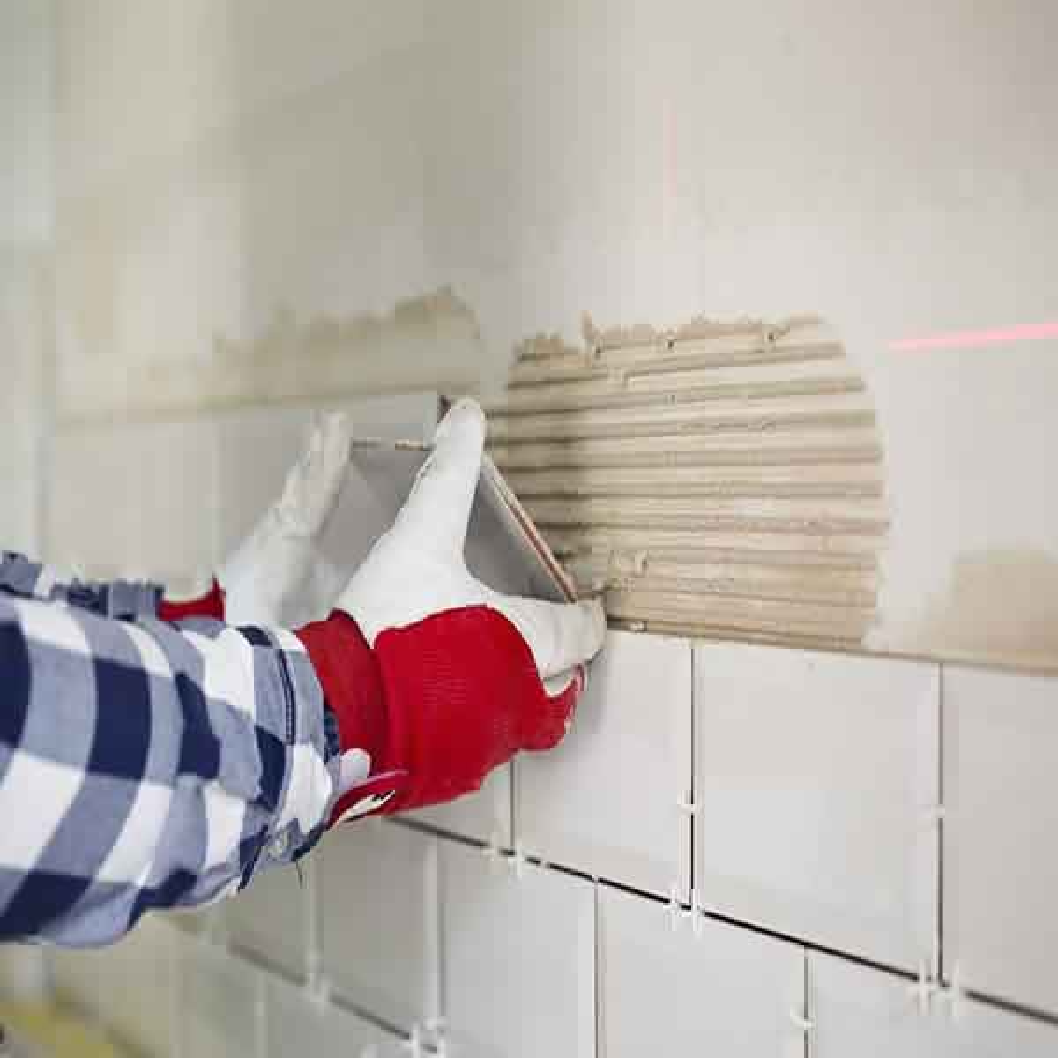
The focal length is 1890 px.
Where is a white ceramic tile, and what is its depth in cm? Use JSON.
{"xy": [819, 796], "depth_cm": 73.1}
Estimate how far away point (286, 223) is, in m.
0.998
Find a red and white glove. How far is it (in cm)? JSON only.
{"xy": [443, 651], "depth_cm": 71.1}
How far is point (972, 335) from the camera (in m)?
0.686
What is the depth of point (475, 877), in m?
0.875
